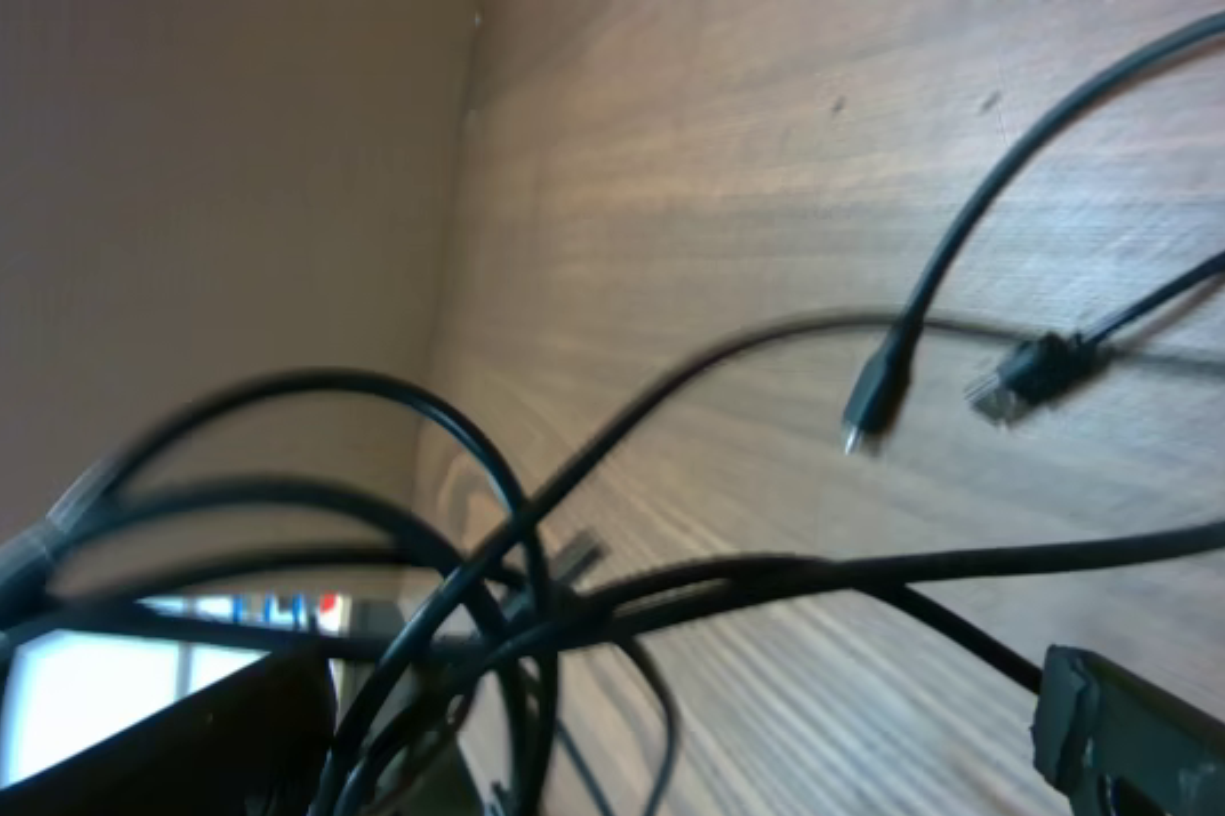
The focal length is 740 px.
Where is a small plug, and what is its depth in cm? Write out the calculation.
Location: (1052, 364)
Endpoints: (973, 409), (1088, 343)
Size in pixels = sqrt((1088 - 973)^2 + (409 - 343)^2) = 133 px
Actual size: about 3.4 cm
Depth = focal length * actual size / size in pixels = 740 * 3.4 / 133 = 18.9 cm
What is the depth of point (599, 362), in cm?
41.5
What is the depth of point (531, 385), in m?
0.505
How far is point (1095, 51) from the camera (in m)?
0.184
